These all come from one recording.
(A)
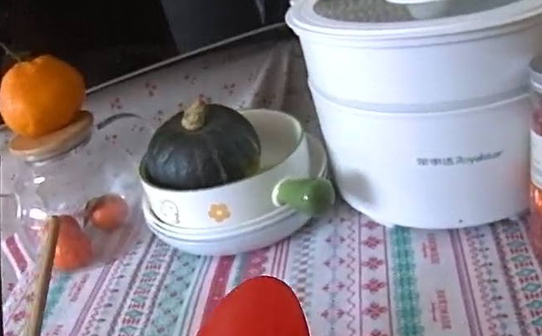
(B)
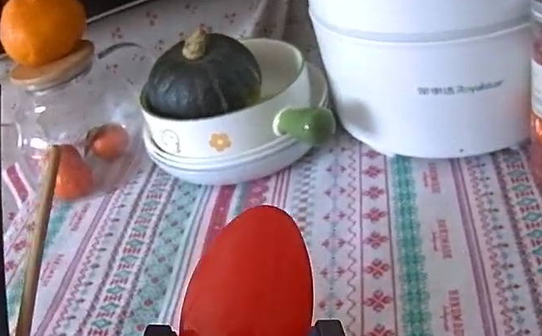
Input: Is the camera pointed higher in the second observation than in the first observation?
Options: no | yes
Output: no
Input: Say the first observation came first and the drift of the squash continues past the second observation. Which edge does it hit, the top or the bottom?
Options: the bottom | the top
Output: the top
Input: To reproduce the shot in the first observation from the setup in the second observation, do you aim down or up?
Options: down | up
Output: up
